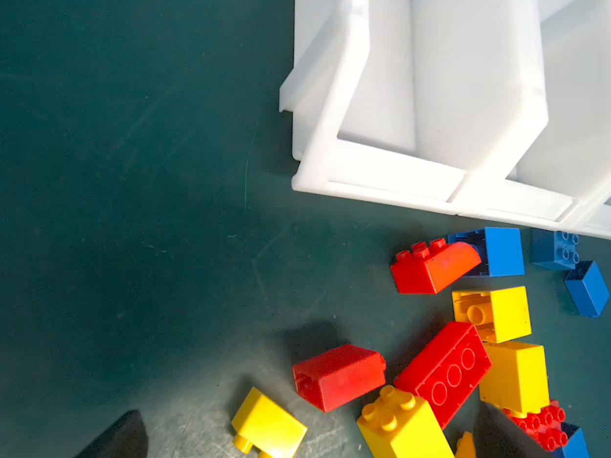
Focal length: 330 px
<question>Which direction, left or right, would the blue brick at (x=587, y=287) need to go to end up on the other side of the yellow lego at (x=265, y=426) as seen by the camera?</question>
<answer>Left.</answer>
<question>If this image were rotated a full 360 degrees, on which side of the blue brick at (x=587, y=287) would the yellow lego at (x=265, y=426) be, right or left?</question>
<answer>Left.</answer>
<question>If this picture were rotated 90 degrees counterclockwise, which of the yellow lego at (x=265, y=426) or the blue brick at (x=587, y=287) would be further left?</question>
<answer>The blue brick.</answer>
